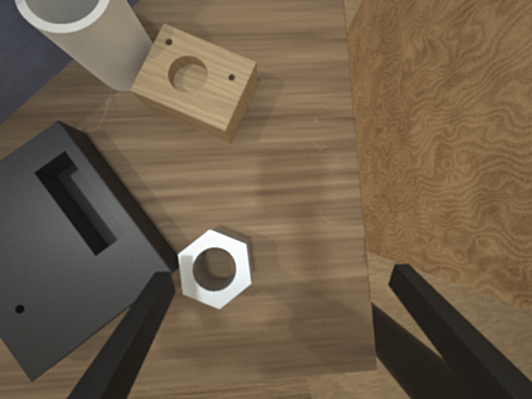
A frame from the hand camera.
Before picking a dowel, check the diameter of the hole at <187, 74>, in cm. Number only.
2
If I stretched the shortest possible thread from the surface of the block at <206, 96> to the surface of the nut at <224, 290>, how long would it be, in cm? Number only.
6
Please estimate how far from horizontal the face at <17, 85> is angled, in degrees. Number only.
90
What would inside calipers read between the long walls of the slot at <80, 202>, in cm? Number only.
2
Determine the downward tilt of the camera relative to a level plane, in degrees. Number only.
86
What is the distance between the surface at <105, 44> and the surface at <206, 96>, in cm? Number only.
5
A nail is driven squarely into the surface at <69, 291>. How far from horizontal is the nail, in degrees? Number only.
90
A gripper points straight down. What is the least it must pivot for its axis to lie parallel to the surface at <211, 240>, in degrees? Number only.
90
